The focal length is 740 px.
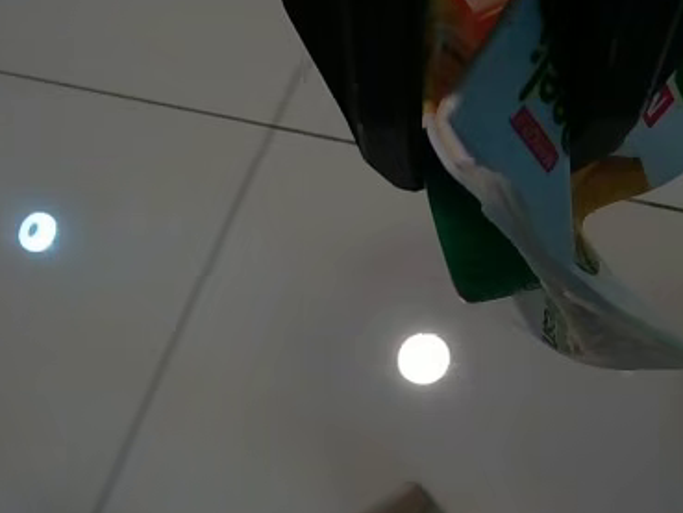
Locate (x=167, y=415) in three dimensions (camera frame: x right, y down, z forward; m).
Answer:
(-0.162, 0.150, 0.711)

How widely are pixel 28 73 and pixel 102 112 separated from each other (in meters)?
0.126

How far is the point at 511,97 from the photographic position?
0.253 feet

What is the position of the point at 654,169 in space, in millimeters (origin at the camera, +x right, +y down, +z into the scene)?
(48, -14, 109)

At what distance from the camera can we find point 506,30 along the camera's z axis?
0.077 m

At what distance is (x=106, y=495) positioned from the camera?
71.2cm

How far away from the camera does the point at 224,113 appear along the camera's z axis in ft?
2.576

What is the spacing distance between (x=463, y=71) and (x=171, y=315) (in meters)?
0.691

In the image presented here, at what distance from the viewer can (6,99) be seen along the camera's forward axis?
90.0cm

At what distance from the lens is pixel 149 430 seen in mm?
715

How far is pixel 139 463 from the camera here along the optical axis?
0.708 m

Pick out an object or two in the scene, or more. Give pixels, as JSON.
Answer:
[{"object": "tiled floor", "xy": [110, 282]}, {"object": "juice carton", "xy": [572, 200]}]

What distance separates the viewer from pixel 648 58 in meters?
0.070
